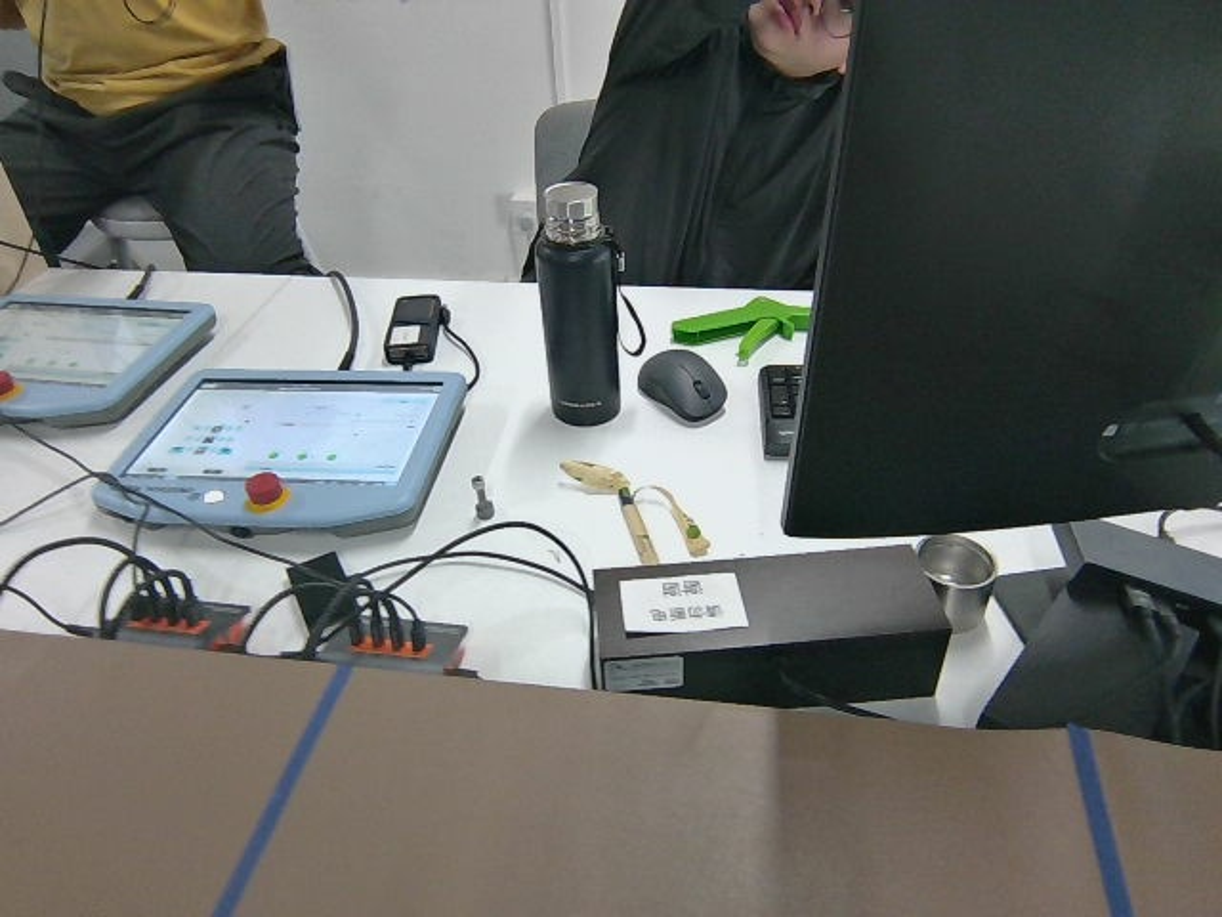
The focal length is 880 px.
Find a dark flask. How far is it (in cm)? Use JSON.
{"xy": [575, 249], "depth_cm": 76.4}
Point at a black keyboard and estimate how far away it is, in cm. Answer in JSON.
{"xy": [783, 377], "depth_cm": 88.7}
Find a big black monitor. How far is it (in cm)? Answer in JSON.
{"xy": [1016, 344], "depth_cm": 44.7}
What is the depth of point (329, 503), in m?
0.743
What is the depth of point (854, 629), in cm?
56.3
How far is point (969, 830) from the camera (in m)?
0.416
